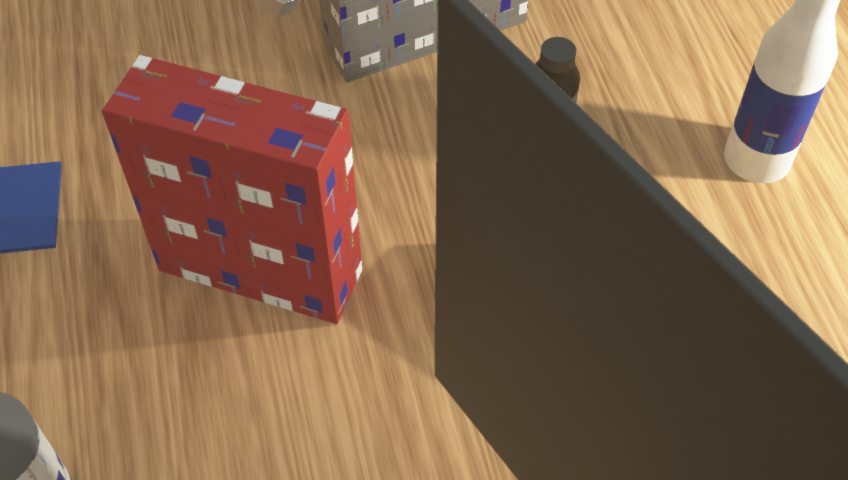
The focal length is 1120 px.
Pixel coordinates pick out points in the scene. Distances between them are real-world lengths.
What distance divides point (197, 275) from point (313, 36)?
0.981 feet

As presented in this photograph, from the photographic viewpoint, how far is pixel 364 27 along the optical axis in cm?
101.7

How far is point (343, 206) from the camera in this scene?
83.2 centimetres

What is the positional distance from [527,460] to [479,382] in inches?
2.30

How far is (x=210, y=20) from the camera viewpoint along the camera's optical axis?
3.653 ft

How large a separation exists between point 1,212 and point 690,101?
0.631 m

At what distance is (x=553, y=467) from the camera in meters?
0.685

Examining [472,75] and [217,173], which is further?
[217,173]

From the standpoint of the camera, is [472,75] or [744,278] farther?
[472,75]

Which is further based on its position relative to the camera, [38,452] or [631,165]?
[38,452]

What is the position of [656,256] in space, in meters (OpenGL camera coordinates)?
(0.095, -0.007, -0.455)

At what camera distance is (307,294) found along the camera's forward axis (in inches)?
34.96

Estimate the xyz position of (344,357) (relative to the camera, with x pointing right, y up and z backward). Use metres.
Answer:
(-0.064, -0.094, -0.895)

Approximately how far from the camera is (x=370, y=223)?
0.971 metres

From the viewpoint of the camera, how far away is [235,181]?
0.791 m

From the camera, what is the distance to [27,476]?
29.18 inches

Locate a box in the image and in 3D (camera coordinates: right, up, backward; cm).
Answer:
[240,185], at (-13.0, 3.9, -79.3)

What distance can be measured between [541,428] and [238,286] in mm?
341
